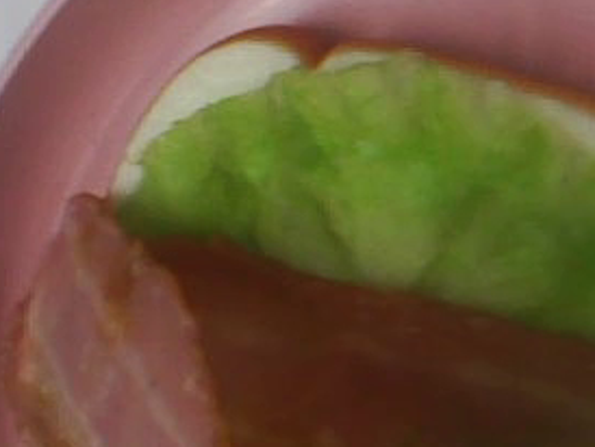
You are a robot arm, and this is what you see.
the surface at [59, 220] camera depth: 0.217 m
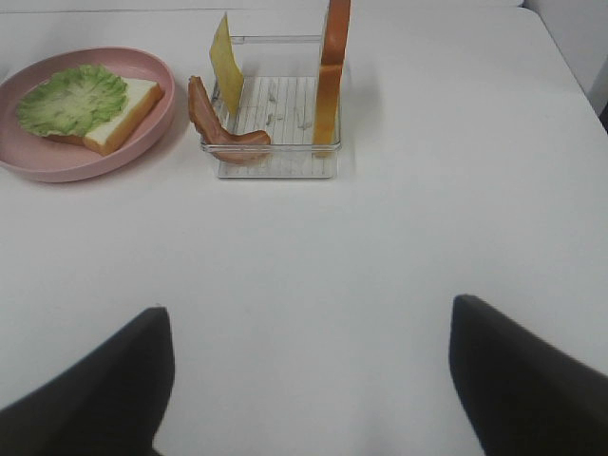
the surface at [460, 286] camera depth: 0.394 m
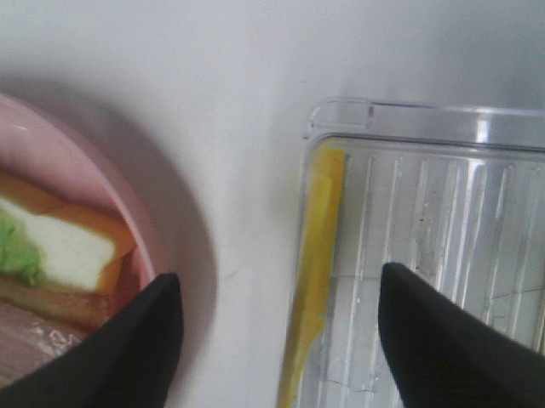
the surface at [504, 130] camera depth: 0.179 m
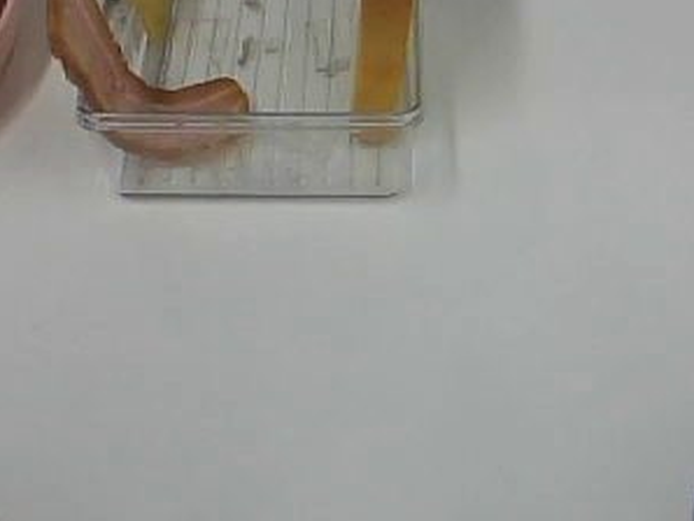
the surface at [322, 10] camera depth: 0.555 m
